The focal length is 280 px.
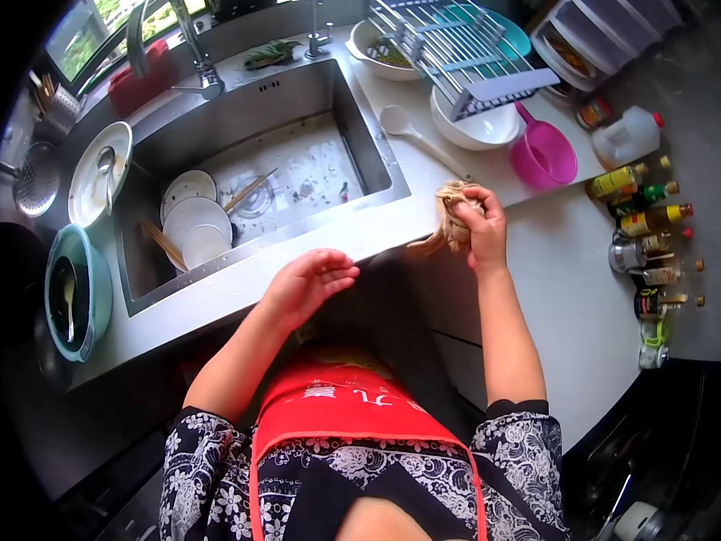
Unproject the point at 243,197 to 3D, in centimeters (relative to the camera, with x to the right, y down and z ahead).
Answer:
(-30.2, -18.0, 64.1)

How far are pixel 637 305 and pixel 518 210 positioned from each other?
21.14 inches

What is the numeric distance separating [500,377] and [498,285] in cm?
12.8

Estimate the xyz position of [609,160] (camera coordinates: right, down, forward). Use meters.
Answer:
(0.648, -0.302, 0.470)

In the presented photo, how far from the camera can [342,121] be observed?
632 mm

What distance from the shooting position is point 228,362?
1.034 feet

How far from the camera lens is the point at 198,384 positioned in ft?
1.036

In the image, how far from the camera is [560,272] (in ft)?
1.879

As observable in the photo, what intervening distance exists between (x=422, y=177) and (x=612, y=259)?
1.989 feet

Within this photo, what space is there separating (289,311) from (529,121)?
21.45 inches

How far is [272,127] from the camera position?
651 millimetres

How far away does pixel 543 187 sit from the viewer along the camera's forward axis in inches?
16.73

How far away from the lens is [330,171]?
0.654 metres

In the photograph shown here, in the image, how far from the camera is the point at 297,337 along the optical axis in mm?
1203

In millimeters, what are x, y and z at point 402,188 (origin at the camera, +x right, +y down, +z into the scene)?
(68, -139, 453)

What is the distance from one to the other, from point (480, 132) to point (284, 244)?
1.373ft

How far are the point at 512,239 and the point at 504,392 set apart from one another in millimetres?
407

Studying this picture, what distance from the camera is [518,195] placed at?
466 mm
